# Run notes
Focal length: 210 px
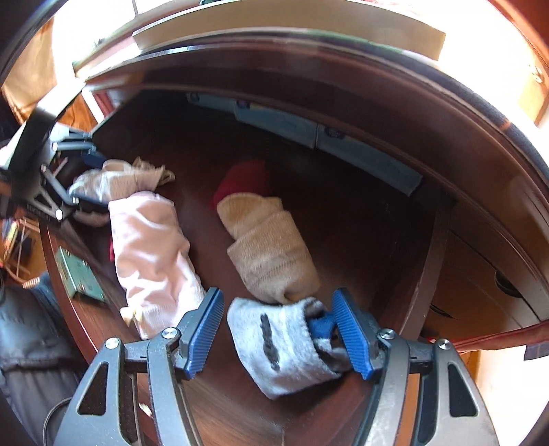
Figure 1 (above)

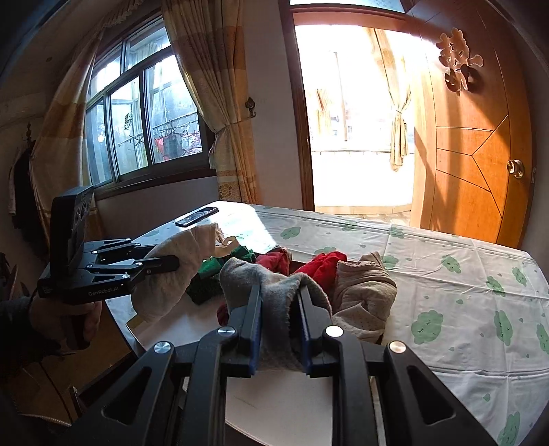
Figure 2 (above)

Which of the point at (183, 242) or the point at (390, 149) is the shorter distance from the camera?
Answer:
point at (183, 242)
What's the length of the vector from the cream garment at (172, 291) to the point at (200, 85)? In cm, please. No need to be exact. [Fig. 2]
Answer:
118
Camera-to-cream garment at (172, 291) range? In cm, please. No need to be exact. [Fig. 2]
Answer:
22
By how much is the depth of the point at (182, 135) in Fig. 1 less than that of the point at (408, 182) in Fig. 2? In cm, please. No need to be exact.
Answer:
214
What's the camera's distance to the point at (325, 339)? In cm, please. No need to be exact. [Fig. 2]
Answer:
7
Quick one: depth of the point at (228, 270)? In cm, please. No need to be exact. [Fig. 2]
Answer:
14
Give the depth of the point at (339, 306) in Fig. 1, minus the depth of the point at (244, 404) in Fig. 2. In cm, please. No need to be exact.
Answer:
-6
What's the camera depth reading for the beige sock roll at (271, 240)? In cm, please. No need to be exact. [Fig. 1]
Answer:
14
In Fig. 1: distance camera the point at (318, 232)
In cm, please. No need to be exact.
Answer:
19
